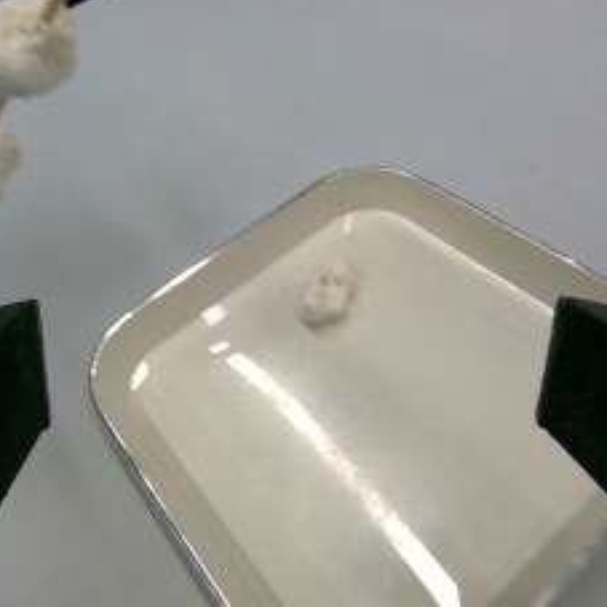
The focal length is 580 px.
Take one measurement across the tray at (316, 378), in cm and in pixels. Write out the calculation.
Physical span: about 15.6 cm
Edges: (149, 297), (598, 541)
Span in the image = sqrt((598 - 149)^2 + (541 - 297)^2) = 511 px
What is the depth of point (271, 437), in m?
0.190
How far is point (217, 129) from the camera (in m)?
0.315
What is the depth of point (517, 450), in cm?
17.0
